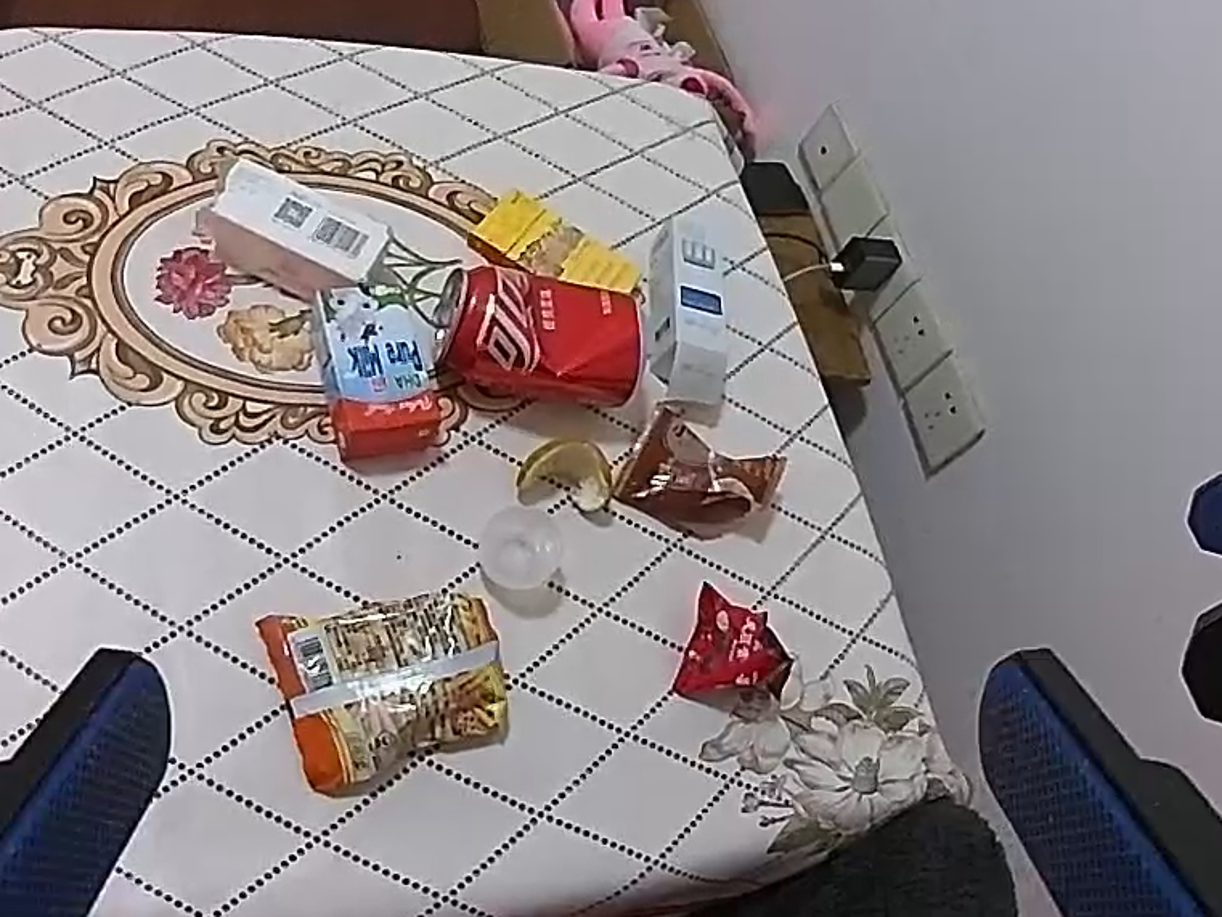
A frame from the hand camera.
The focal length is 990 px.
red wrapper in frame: yes
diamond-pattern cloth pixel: (x=50, y=469)
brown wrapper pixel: (x=700, y=477)
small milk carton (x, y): (x=374, y=373)
